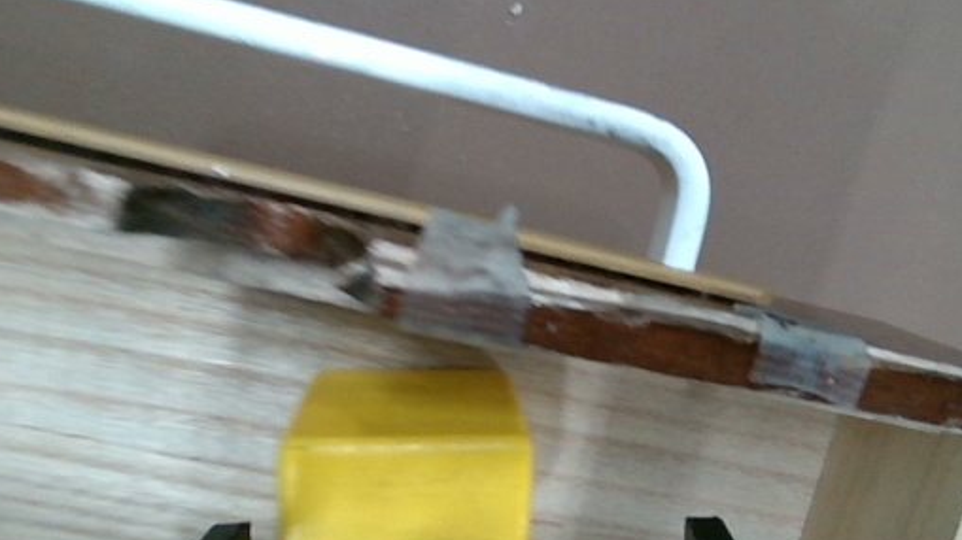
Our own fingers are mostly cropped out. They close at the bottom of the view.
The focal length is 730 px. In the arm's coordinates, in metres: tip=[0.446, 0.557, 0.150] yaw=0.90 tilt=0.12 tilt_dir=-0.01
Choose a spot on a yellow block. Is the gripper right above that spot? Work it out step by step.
Yellow block: pixel (405, 516)
Going straight down, the gripper lands at: (470, 533)
Error right in the picture ≈ -0.012 m
Error up in the picture ≈ 0.016 m
Picture right, in the arm's axes = (cos(yaw), sin(yaw)) = (cos(0.90), sin(0.90)) = (0.622, 0.783)
Picture up, in the arm's axes = (-sin(yaw), cos(yaw)) = (-0.783, 0.622)
Move = error right × picture right + error up × picture up = -0.012 × (0.622, 0.783) + 0.016 × (-0.783, 0.622) = (-0.020, 0.001) m
New position = tip + move = (0.446, 0.557) + (-0.020, 0.001) = (0.426, 0.558) m
Length of the move = √((-0.020)² + 0.001²) = 0.02002 m
Lined up (within 0.02 m)? 0.02002 ≥ 0.02, so no
